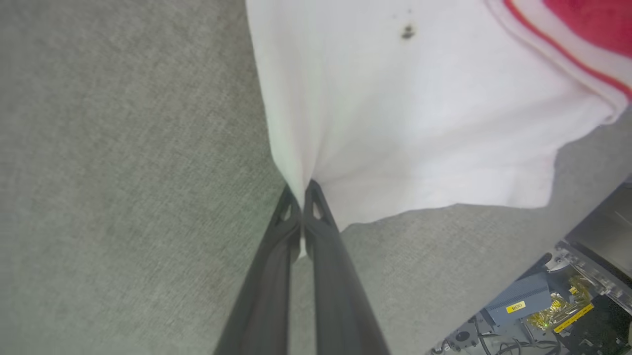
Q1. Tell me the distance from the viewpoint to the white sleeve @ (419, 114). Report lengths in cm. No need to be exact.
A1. 10 cm

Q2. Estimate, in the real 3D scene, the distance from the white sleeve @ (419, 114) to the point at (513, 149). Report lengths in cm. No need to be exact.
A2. 5 cm

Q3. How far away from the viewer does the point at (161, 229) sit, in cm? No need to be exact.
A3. 11 cm

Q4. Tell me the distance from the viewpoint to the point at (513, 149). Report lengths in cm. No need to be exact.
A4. 11 cm

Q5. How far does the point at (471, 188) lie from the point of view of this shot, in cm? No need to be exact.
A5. 11 cm

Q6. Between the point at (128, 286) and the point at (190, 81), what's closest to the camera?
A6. the point at (190, 81)

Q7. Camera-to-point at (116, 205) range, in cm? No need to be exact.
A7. 11 cm

